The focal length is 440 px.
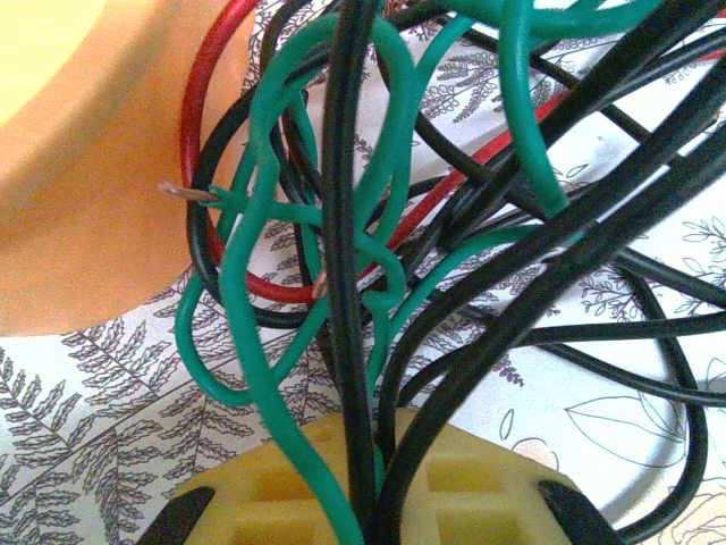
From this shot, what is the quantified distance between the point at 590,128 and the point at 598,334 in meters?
0.062

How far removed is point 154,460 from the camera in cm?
9.7

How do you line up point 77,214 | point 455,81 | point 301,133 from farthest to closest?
1. point 455,81
2. point 301,133
3. point 77,214

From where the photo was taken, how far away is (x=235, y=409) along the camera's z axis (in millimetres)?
100

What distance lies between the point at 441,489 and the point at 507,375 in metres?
0.037

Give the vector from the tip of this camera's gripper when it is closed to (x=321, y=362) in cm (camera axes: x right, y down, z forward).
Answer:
(-1.2, -1.4, 0.9)

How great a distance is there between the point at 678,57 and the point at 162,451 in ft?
0.490

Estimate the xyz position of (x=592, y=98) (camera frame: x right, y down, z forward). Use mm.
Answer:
(27, -21, 52)

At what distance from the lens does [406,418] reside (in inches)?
3.38

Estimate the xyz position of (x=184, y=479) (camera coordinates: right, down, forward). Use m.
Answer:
(-0.040, 0.045, 0.095)

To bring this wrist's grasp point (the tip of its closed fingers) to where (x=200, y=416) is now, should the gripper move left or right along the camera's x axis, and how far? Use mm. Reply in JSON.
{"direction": "left", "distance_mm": 39}

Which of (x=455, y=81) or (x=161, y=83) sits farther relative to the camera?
(x=455, y=81)

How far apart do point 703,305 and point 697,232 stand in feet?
0.063

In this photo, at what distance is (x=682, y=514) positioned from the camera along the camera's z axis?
0.091 metres

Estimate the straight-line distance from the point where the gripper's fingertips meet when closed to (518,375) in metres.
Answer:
0.036

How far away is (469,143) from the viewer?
120mm

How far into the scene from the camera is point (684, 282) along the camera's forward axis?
0.324 feet

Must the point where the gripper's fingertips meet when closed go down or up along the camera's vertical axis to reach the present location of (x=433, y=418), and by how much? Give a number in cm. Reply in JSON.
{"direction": "up", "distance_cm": 1.6}

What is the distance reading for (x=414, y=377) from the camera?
9.9 centimetres

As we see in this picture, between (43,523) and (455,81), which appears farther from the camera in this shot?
(455,81)

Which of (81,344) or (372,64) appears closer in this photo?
(81,344)

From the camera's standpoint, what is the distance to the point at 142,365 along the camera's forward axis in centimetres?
10.3

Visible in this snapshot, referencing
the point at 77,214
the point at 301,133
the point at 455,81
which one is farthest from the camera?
the point at 455,81

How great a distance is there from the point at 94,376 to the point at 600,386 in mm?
117

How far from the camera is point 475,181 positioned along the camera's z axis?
0.305ft

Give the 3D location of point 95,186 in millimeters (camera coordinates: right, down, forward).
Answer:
(-38, -12, 61)

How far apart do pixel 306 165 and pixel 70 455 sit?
83 millimetres
